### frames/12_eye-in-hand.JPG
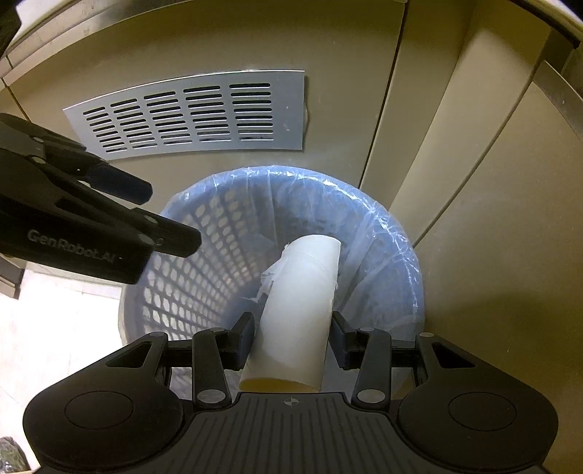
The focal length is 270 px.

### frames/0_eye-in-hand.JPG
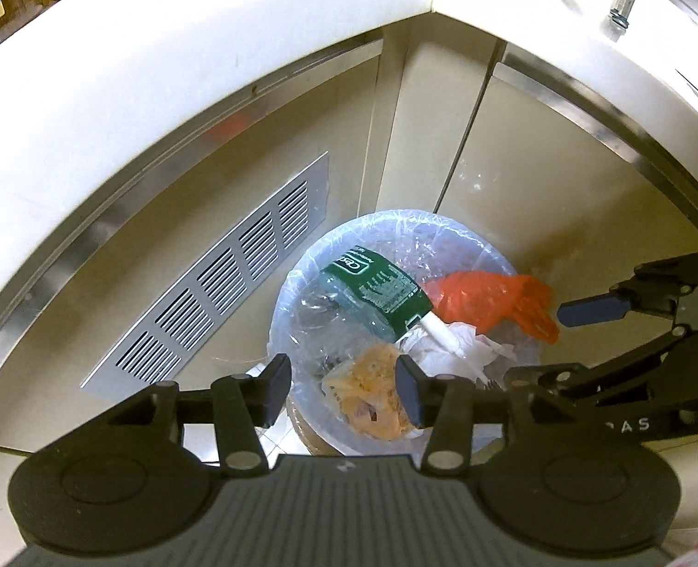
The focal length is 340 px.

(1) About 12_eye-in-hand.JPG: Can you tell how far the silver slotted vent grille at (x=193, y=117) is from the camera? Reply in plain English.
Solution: 7.8 inches.
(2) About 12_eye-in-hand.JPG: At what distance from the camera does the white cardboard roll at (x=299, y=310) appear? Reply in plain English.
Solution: It's about 5.0 inches away.
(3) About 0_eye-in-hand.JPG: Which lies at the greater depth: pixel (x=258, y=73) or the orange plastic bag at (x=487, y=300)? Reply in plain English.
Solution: The orange plastic bag at (x=487, y=300) is deeper.
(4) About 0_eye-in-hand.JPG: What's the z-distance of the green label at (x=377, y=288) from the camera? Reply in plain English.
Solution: 11.0 inches.
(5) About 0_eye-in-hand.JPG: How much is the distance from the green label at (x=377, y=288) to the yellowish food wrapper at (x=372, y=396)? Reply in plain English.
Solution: Approximately 3.4 inches.
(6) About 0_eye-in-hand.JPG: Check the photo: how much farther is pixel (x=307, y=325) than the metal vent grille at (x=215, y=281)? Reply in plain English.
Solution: I'd say 2.5 inches.
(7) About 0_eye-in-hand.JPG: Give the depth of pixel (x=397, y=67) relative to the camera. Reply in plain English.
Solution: Close to 9.9 inches.
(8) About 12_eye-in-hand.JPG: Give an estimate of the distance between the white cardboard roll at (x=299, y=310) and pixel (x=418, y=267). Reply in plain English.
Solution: Somewhere around 5.0 inches.
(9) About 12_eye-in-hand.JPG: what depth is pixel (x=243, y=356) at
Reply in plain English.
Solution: Looks like 4.0 inches.
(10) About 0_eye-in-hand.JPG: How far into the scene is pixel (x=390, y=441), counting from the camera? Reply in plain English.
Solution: 9.8 inches.
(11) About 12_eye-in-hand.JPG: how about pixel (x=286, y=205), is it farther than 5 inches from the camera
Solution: yes
